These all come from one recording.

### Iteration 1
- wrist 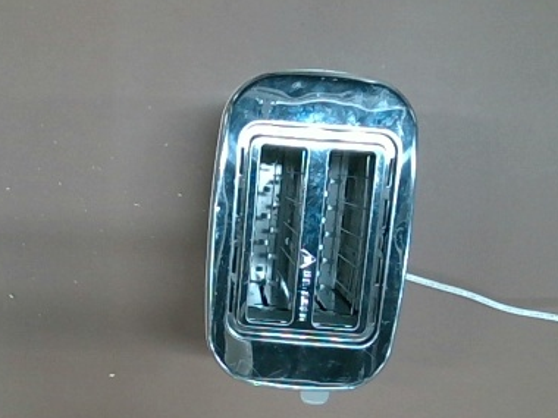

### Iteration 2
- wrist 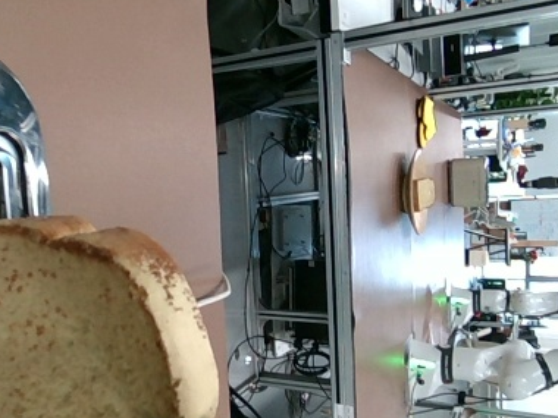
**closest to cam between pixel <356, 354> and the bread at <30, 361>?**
the bread at <30, 361>

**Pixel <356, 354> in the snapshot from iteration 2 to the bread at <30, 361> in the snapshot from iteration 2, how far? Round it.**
About 56 in.

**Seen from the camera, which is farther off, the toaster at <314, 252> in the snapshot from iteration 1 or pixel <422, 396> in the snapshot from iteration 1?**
Pixel <422, 396> in the snapshot from iteration 1 lies farther out.

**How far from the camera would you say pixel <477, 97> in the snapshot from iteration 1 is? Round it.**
It's about 25 in away.

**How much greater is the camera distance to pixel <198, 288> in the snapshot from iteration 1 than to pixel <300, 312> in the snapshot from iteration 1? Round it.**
7 in farther.

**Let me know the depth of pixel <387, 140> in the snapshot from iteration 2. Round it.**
I'd estimate 76 in.

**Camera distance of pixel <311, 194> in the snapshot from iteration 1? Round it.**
It's about 17 in away.

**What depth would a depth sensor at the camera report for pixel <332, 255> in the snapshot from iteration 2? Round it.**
Its depth is about 59 in.

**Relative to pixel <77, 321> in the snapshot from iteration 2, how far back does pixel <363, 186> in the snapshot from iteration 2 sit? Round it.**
About 58 in further away.

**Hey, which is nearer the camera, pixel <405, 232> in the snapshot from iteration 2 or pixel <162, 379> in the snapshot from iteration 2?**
Should be pixel <162, 379> in the snapshot from iteration 2.

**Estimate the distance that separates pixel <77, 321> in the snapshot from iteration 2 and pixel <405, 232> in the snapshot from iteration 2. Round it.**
Looks like 80 in.

